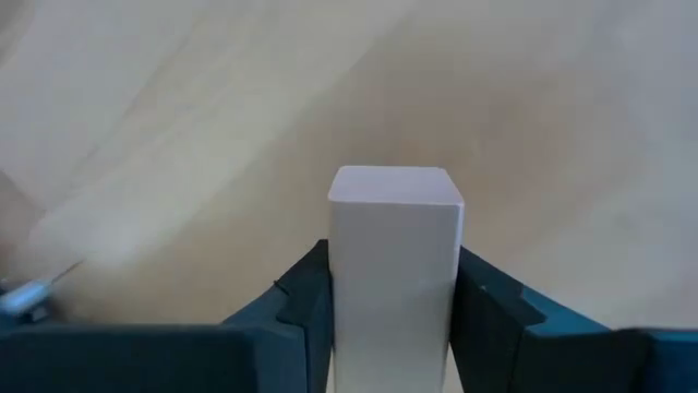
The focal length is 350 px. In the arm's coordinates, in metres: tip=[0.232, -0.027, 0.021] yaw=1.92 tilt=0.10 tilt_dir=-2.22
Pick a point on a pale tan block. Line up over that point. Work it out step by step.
Pale tan block: pixel (395, 262)
Going straight down, the gripper lands at: (384, 262)
Gap right in the picture ≈ 0.001 m
Gap up in the picture ≈ 0.012 m
Picture right, in the arm's axes = (cos(yaw), sin(yaw)) = (cos(1.92), sin(1.92)) = (-0.342, 0.940)
Picture up, in the arm's axes = (-sin(yaw), cos(yaw)) = (-0.940, -0.342)
Move = gap right · picture right + gap up · picture up = 0.001 · (-0.342, 0.940) + 0.012 · (-0.940, -0.342) = (-0.012, -0.003) m
Goal = tip + move = (0.232, -0.027) + (-0.012, -0.003) = (0.220, -0.030) m
Distance to move = √((-0.012)² + (-0.003)²) = 0.012 m
Lined up before moving (within 0.02 m)? 0.012 < 0.02, so yes
